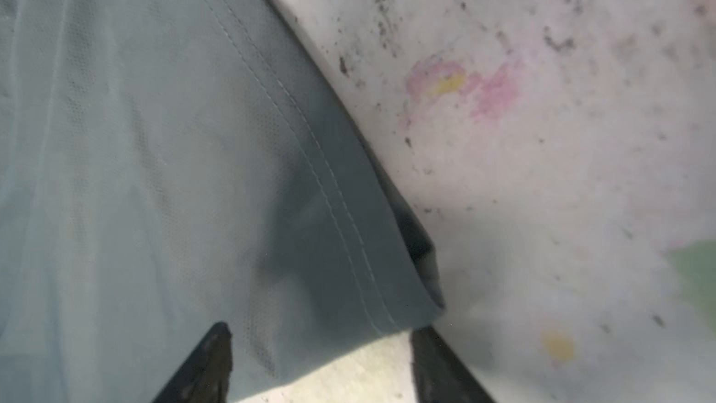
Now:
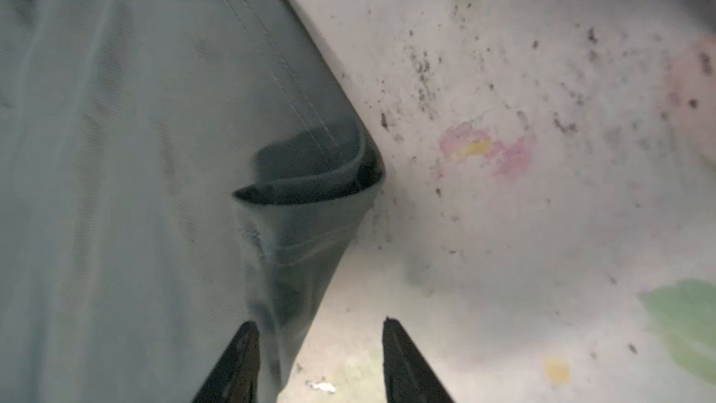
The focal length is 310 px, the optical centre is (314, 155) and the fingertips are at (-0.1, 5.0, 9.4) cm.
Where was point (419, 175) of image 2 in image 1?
[386, 124]
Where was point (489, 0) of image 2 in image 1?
out of view
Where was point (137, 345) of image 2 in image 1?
[138, 317]
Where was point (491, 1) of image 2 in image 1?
out of view
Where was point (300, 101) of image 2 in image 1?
[255, 55]
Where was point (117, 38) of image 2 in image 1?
[81, 12]
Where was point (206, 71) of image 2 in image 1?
[164, 35]
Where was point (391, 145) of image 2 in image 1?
[352, 94]
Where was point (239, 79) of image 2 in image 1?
[193, 39]
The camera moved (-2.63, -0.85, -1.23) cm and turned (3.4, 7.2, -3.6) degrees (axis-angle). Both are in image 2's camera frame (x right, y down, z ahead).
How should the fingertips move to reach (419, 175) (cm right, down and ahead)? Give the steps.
In image 1: (386, 124)
Lens distortion: small
Corrected for the turn = (386, 124) rotated by (-3.4, -7.2, 3.6) degrees = (347, 146)
Disparity in x = 347 − 419 = -72 px
Pixels from centre = 347 − 314 = 33 px
Depth = (focal length × move right − pixels from centre × move ahead) ÷ disparity = (310 × (-2.63) − 33 × (-1.23)) ÷ (-72) = (-815.3 − (-40.59)) ÷ (-72) = -774.71 ÷ (-72) = 10.8 cm
Right of the camera = (x − centre x) × depth ÷ focal length = (419 − 314) × 10.8 ÷ 310 = 3.7 cm
Down from the camera = (y − centre y) × depth ÷ focal length = (175 − 155) × 10.8 ÷ 310 = 0.7 cm
From the fingertips = (right, down, depth) − fingertips = (3.7, 0.7, 10.8) − (-0.1, 5.0, 9.4) = (3.8, -4.3, 1.4) cm
Would the fingertips close on that exact spot? no
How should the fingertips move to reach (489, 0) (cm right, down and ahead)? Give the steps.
In image 1: out of view, so can't triangulate
Estimated depth ≈ 9.7 cm
Right of the camera ≈ 5.5 cm
Down from the camera ≈ -4.6 cm
From the fingertips = (right, down, depth) − fingertips = (5.5, -4.6, 9.7) − (-0.1, 5.0, 9.4) = (5.6, -9.6, 0.3) cm
Would the fingertips close on that exact spot? no
